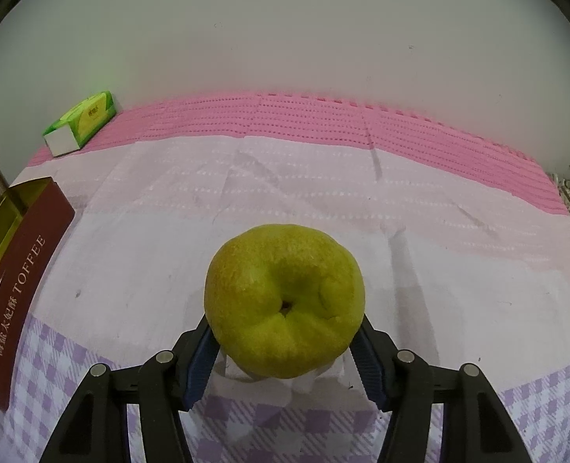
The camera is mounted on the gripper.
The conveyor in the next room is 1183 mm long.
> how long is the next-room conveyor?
1183 mm
> What distance is the spot at [329, 115] from the camera at in centimeters?
29.3 centimeters.
> depth from camera for the spot at [345, 296]
Answer in centimeters.
7.9 centimeters.
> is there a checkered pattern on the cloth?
yes, there is
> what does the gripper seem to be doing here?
It seems to be picking up or putting down a round yellow-green fruit.
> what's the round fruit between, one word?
fingers
